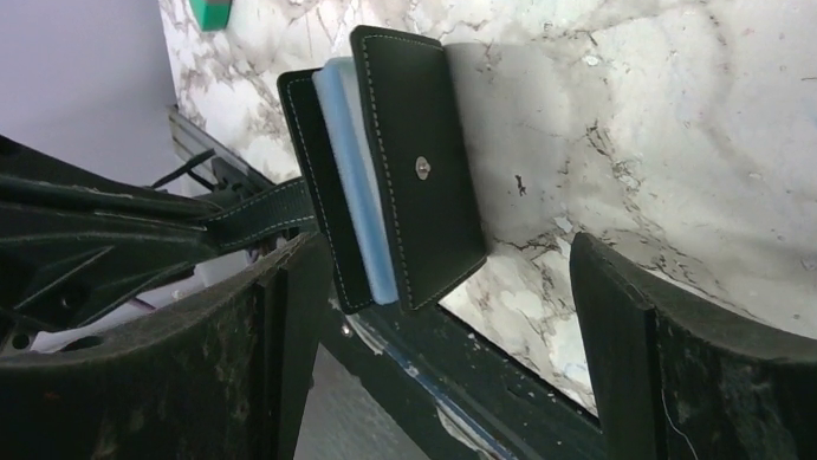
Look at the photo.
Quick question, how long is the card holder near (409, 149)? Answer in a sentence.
End to end, the card holder near (409, 149) spans about 10.1 cm.
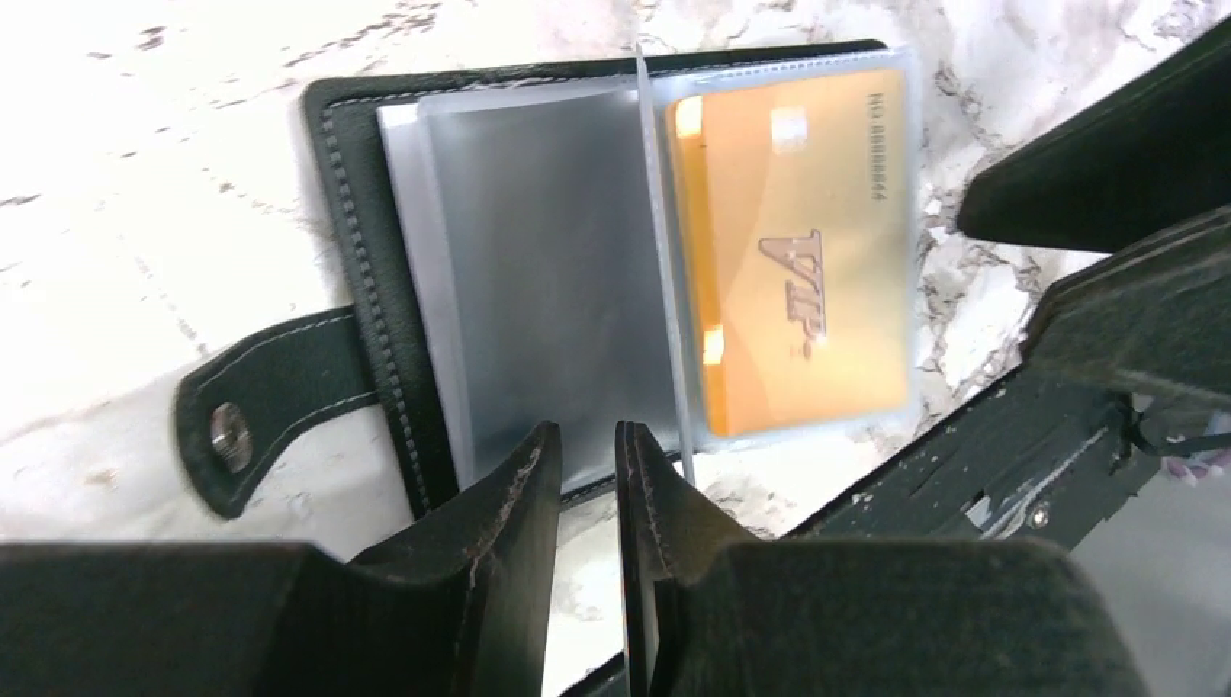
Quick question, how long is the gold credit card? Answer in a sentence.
End to end, the gold credit card spans about 8.7 cm.
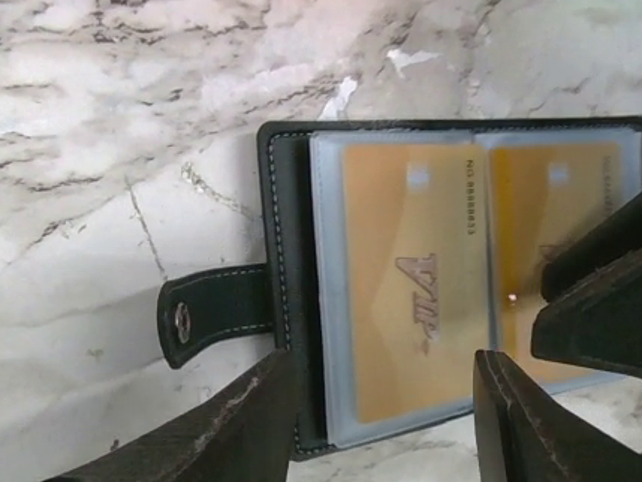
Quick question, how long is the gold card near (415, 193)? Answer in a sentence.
End to end, the gold card near (415, 193) spans about 8.5 cm.
